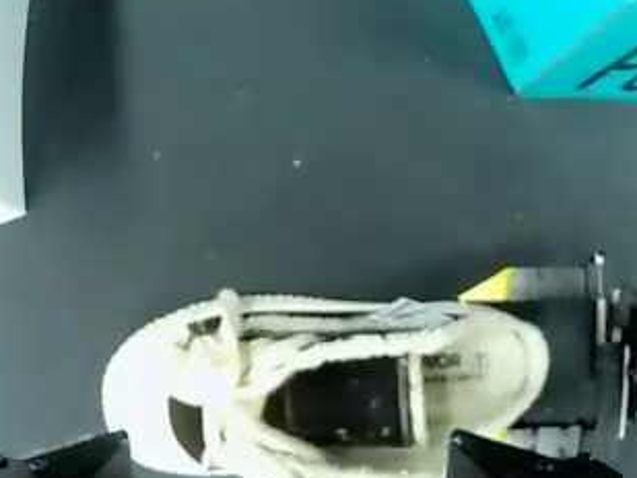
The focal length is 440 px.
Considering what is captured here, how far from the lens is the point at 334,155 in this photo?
11.41 inches

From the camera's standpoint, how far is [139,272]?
0.257 meters

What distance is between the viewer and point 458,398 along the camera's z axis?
242mm

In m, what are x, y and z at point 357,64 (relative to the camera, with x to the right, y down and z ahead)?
(0.030, -0.131, 0.307)

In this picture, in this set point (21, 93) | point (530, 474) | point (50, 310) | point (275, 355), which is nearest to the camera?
point (530, 474)

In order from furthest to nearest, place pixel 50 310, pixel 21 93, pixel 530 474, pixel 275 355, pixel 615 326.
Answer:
pixel 21 93 > pixel 50 310 > pixel 615 326 > pixel 275 355 > pixel 530 474

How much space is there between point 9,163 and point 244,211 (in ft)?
0.547

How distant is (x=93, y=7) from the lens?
11.25 inches

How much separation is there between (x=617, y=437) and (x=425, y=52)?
12.10 inches

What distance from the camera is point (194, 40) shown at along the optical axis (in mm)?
292

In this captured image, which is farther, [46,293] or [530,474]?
[46,293]

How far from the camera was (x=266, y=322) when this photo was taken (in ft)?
0.694

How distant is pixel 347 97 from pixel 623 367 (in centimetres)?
25.3

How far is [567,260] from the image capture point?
306 mm

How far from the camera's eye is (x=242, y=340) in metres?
0.190

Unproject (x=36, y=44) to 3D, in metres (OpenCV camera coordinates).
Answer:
(-0.222, -0.167, 0.273)

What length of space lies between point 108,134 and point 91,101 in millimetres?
33

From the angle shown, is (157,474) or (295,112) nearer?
(157,474)

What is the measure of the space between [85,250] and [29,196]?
0.062m

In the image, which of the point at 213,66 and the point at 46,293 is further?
the point at 213,66

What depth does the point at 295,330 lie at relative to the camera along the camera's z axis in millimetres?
204

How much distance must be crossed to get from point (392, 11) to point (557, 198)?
201mm

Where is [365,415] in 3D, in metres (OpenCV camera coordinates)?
(0.023, 0.082, 0.191)
